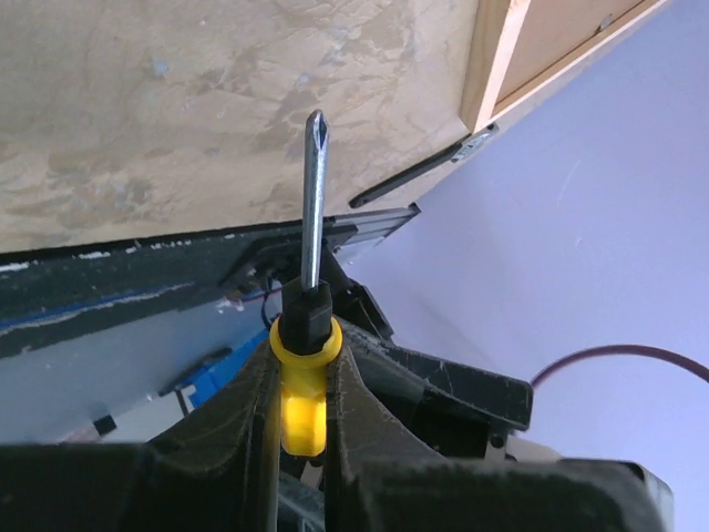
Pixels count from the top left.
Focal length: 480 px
### depth from camera for the spot at <376, 431>
Give it in cm. Use a full sentence.
The z-distance from the camera to the spot at <376, 431> is 7.9 centimetres.

### Estimate how far from the lens the spot at <140, 108> is. Give it in cm. Use a full sentence.
From the viewpoint of this photo, the spot at <140, 108> is 16.6 centimetres away.

### Which is the more distant of the spot at <401, 298> and the spot at <532, 23>? Use a full sentence.
Ranking the spot at <401, 298> and the spot at <532, 23> by depth, the farther comes out as the spot at <401, 298>.

### Guess how far the spot at <412, 50> is from the lens. Give it in cm. Use a full sentence.
From the lens, the spot at <412, 50> is about 25.4 centimetres away.

### From this vantage point, how far off is the spot at <682, 307>? Give it in cm. Use a full sentence.
The spot at <682, 307> is at a depth of 61.3 centimetres.

